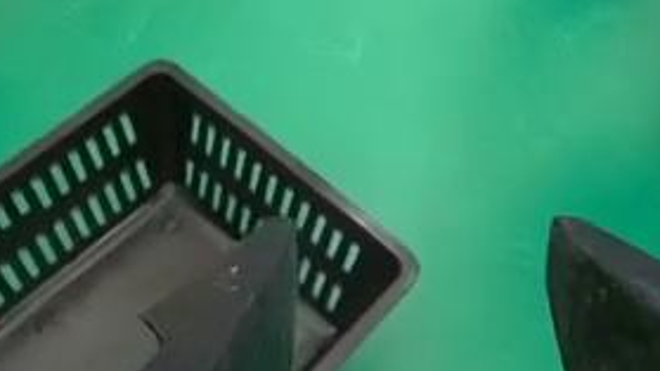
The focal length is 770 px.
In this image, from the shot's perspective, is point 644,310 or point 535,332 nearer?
point 644,310

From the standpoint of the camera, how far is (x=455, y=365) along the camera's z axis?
10.23 inches

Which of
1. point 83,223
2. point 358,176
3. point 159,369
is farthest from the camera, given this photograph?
point 358,176

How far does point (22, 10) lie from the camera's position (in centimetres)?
32.4

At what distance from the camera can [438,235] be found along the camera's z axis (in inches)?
11.24

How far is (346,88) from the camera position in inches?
12.51

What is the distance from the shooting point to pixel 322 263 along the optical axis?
244mm

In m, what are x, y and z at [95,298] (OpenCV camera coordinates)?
(-0.077, 0.037, 0.258)

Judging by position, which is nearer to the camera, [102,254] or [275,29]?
[102,254]

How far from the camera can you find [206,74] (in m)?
0.315

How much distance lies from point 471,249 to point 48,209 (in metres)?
0.147

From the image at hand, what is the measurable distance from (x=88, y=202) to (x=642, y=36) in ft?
0.829

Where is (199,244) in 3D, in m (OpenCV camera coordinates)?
(-0.045, 0.020, 0.271)

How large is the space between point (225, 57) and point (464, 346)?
15.2 cm

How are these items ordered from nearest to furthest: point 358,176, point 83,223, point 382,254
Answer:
point 382,254 < point 83,223 < point 358,176

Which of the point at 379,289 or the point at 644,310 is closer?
the point at 644,310

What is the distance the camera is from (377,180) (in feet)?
0.974

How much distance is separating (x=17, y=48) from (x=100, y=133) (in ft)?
0.333

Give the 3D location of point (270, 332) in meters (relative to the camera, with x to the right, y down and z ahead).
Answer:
(-0.006, 0.016, 0.085)

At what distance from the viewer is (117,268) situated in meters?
0.264

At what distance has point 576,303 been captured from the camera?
0.314ft

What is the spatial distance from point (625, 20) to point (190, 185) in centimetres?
21.7

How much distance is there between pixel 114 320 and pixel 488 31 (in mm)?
200
